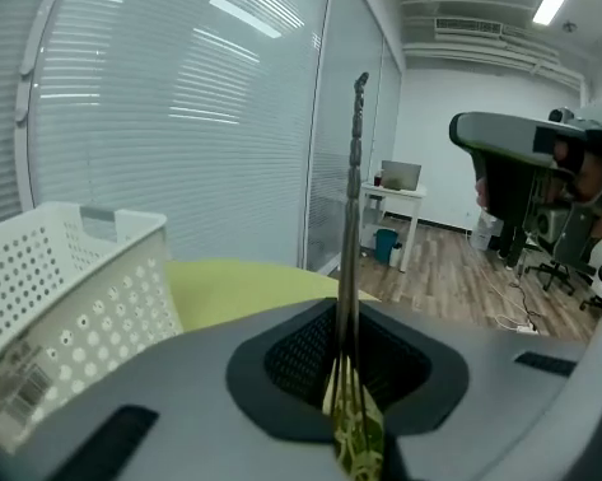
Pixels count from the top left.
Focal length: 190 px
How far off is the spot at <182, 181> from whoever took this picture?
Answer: 1.9 ft
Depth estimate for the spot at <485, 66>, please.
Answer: 4.4 ft
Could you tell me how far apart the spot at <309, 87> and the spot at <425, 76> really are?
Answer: 9.5 ft
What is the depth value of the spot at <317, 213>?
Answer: 4.2 ft
